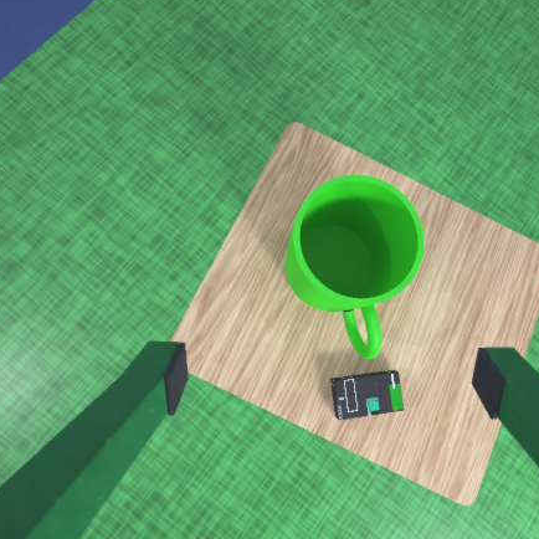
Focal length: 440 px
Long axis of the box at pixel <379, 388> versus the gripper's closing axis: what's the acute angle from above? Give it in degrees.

about 8°

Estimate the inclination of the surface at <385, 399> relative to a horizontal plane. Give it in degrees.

about 0°

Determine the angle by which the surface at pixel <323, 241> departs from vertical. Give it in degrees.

about 90°

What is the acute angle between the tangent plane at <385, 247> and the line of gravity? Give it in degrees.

about 1°

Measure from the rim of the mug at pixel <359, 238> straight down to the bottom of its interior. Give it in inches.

about 5 inches

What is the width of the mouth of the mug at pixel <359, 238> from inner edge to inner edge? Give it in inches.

about 3 inches

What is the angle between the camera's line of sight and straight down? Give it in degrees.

about 9°

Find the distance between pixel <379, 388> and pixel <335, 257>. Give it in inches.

about 5 inches

